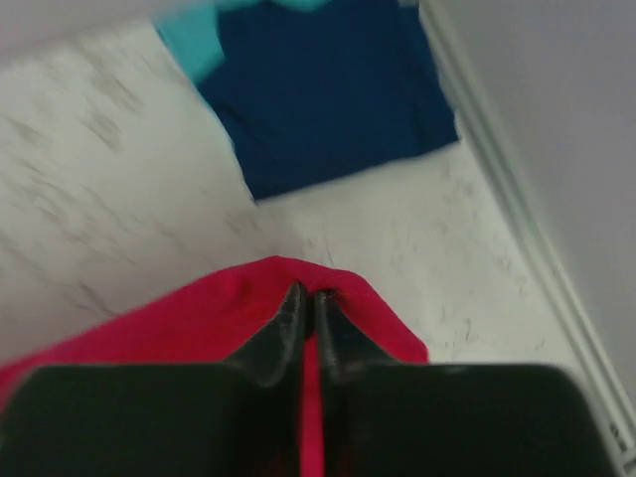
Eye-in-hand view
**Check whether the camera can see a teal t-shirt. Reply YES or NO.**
YES

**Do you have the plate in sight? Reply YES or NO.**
NO

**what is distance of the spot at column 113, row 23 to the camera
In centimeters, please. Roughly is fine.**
43 cm

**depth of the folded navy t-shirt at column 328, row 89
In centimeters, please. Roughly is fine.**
38 cm

